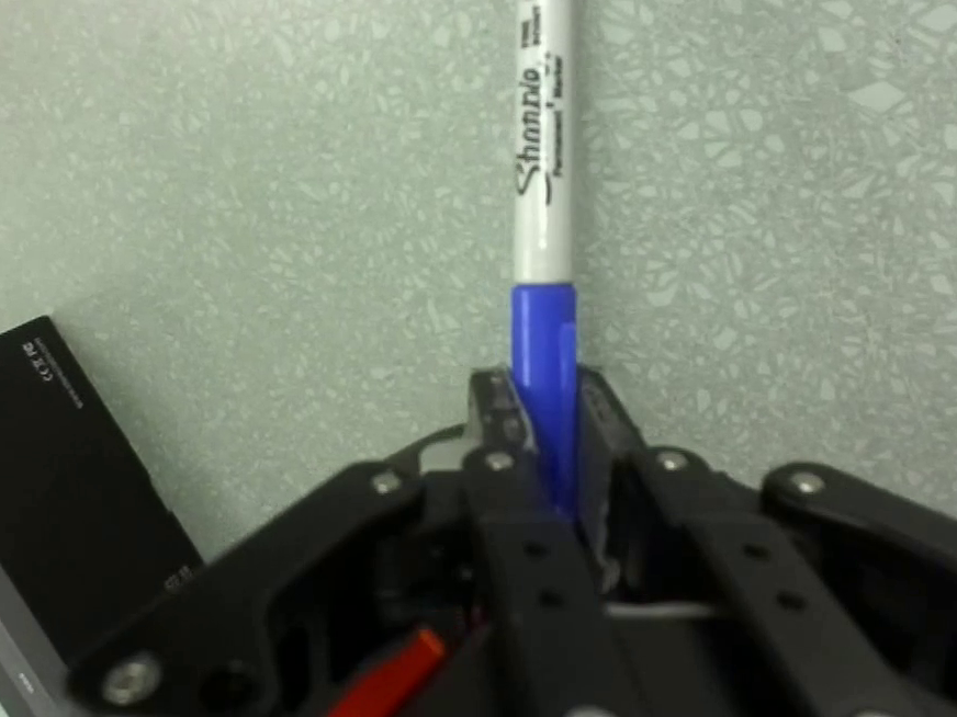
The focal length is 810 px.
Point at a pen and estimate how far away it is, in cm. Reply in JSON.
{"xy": [545, 148], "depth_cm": 16.8}
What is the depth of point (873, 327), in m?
0.182
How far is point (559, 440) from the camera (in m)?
0.165
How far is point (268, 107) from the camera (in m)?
0.256
